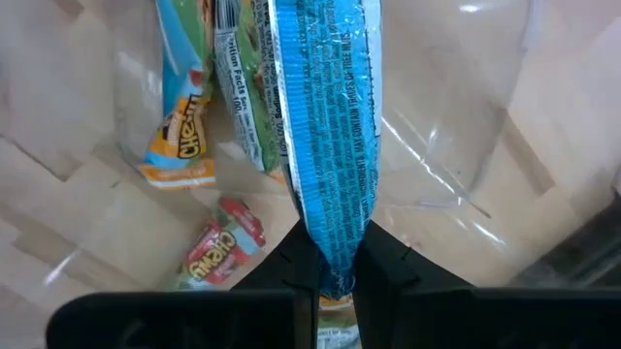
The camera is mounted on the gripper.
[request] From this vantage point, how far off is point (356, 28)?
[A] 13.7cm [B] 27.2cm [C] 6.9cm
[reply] C
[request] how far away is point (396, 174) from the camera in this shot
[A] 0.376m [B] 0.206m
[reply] B
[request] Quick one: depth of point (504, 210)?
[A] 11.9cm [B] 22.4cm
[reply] B
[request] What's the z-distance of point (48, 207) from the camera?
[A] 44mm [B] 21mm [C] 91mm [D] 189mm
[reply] D
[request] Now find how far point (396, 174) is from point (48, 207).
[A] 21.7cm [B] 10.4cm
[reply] A
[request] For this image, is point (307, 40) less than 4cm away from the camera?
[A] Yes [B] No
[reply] B
